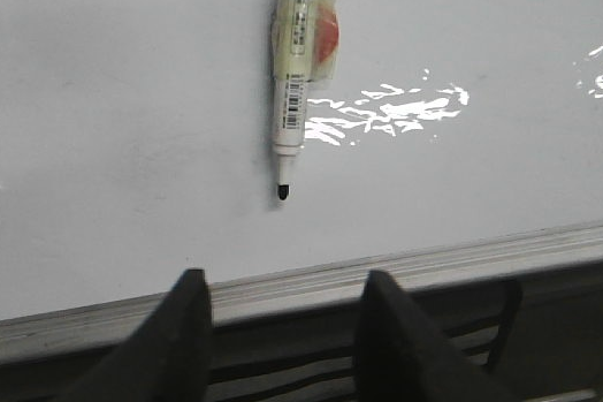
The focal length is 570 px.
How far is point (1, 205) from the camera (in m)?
0.261
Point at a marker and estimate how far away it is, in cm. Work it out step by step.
Pixel: (295, 22)
Endpoints: (273, 45), (314, 48)
Size in pixels = sqrt((314 - 273)^2 + (48 - 45)^2) = 41 px
Real size: about 1.8 cm
Depth = focal length * real size / size in pixels = 570 * 1.8 / 41 = 25.0 cm
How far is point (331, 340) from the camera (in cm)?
39.5
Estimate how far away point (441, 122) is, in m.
0.275
